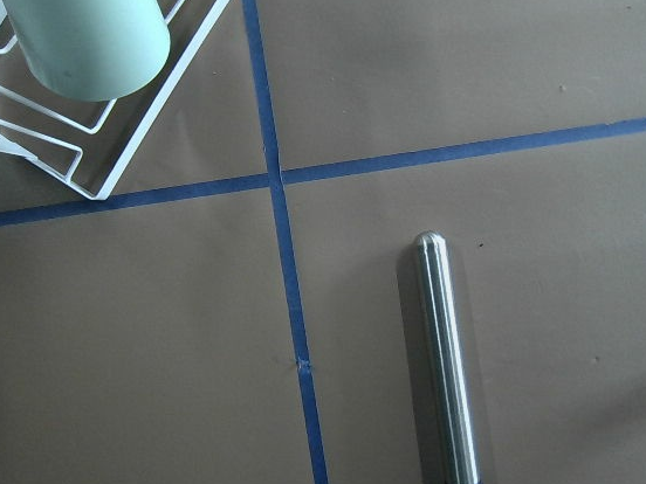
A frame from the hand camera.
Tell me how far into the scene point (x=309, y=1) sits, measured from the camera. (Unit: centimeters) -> 37.7 cm
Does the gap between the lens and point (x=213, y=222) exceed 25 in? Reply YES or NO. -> NO
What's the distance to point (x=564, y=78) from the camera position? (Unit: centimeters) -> 37.1 cm
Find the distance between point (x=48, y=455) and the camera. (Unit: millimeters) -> 394 mm
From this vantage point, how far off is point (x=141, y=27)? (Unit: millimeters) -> 276 mm
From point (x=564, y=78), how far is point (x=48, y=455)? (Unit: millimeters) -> 451 mm
